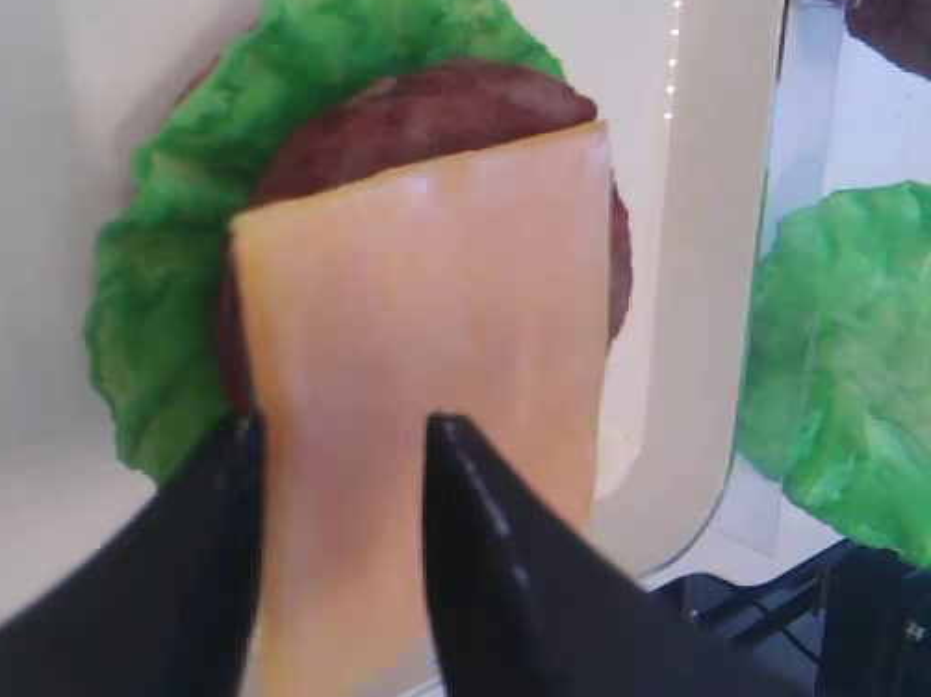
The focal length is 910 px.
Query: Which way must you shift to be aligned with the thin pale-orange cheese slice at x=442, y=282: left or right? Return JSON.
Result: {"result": "right"}
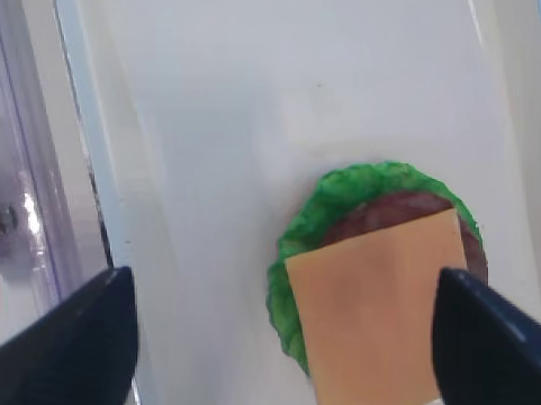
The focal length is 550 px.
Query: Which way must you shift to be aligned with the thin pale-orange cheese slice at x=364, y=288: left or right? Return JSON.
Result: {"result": "right"}
